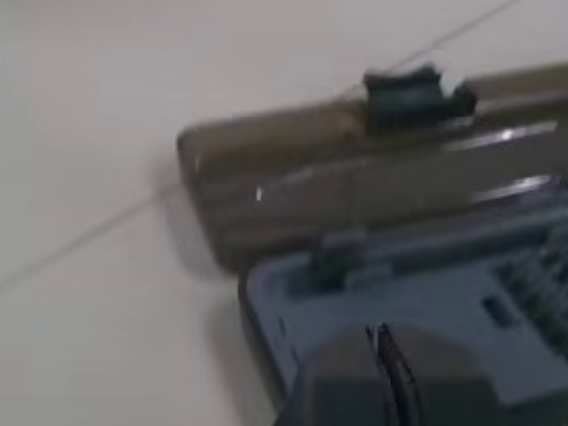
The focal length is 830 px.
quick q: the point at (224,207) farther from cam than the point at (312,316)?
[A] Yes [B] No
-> [A]
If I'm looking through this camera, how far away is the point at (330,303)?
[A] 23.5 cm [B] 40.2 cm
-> [A]
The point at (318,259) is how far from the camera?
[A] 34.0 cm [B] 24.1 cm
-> [B]
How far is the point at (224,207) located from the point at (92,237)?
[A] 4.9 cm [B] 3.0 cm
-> [A]
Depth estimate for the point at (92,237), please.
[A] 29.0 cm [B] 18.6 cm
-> [A]
